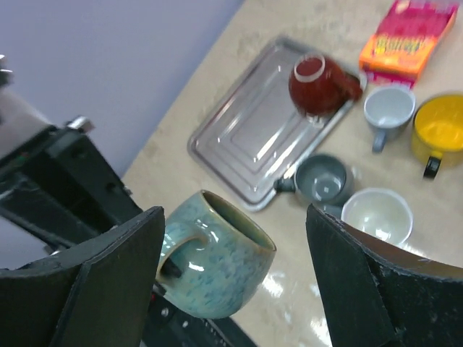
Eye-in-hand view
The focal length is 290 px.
in the photo, which way should the gripper shift sideways to get out of the way of the yellow mug?
Answer:
Left.
In the image, to move the white cup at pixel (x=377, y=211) to the yellow mug, is the direction down or up?
Answer:
Up.
What horizontal direction in the frame should the white cup be shifted so that it lines up with the gripper?
Answer:
Left.
